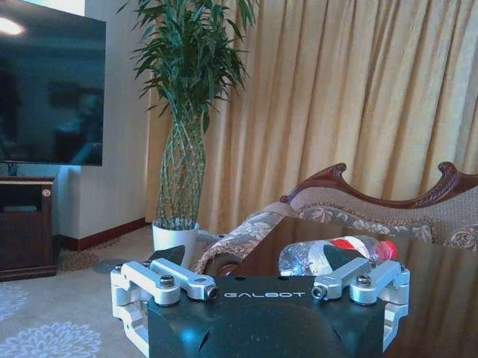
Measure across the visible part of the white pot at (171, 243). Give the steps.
True span ~ 27.3 cm
Edges: (153, 243), (194, 245)
Span in pixels = sqrt((194 - 153)**2 + (245 - 243)**2) = 41 px
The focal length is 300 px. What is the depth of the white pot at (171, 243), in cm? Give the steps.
Distance from the camera = focal length * true span / span in pixels = 300 * 27.3 / 41 = 199.8 cm
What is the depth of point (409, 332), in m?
0.324
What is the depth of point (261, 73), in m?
2.409
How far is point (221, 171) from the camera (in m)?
2.586
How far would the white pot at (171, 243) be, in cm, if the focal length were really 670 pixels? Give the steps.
Distance from the camera = focal length * true span / span in pixels = 670 * 27.3 / 41 = 446.1 cm
